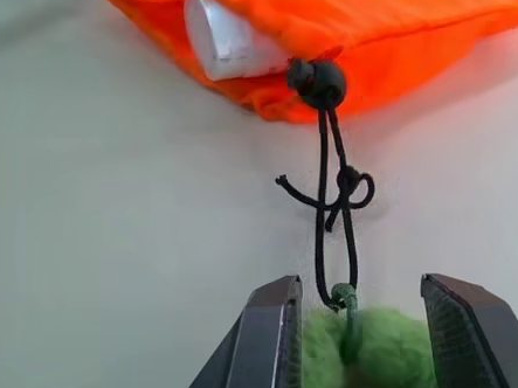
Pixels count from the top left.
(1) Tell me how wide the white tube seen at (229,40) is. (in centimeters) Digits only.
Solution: 2.4
